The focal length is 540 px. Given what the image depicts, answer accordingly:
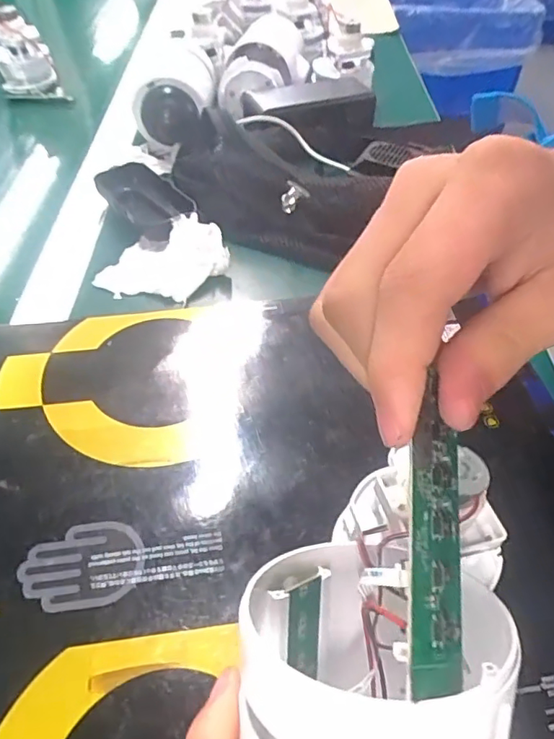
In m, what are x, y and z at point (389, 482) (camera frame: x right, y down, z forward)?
(0.050, 0.050, 0.238)

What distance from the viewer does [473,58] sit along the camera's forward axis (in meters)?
1.513

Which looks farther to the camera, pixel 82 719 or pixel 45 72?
pixel 45 72

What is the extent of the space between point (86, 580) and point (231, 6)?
733 mm

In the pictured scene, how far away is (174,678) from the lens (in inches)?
9.29

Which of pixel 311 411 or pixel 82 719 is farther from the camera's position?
pixel 311 411

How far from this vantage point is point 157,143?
0.548m

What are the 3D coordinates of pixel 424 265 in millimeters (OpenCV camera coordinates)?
(35, -25, 129)

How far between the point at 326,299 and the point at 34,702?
21.5 cm

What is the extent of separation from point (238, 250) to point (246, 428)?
0.188m

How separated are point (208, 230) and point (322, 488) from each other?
0.770ft

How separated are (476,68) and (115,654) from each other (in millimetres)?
1749

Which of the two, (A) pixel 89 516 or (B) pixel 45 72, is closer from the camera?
(A) pixel 89 516

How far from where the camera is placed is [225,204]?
45.4 centimetres

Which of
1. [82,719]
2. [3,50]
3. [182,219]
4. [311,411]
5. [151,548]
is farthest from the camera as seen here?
[3,50]

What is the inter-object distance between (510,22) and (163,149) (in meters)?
1.424

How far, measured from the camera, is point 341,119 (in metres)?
0.546

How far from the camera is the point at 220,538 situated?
11.07 inches

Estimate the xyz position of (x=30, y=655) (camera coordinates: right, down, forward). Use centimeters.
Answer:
(-11.0, 12.8, 24.0)

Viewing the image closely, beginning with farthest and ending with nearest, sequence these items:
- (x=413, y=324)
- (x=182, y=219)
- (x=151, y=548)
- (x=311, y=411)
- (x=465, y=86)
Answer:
(x=465, y=86), (x=182, y=219), (x=311, y=411), (x=151, y=548), (x=413, y=324)

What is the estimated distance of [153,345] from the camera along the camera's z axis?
1.217 ft

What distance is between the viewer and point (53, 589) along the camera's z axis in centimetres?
26.1

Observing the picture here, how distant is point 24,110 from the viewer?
24.42 inches
